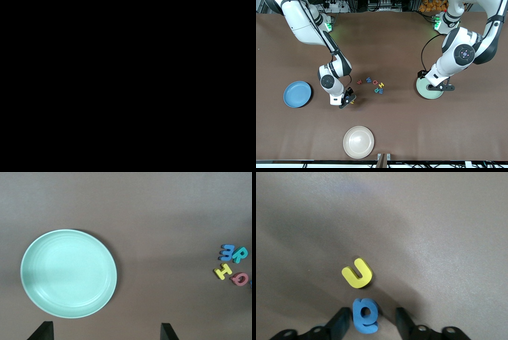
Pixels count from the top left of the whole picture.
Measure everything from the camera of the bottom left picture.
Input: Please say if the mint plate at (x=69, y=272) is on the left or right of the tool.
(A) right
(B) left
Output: (B) left
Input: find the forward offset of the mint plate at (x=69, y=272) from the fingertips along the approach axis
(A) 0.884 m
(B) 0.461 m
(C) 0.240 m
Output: (C) 0.240 m
